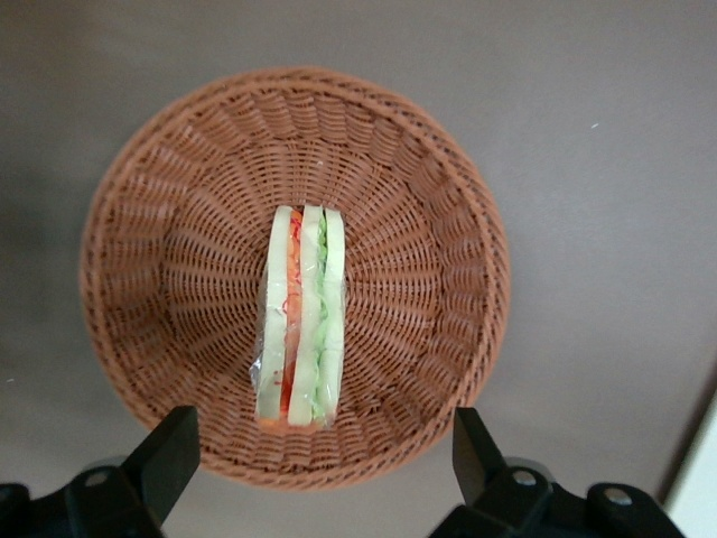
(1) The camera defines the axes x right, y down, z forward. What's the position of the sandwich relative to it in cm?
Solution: [-3.6, 2.7, 25.6]
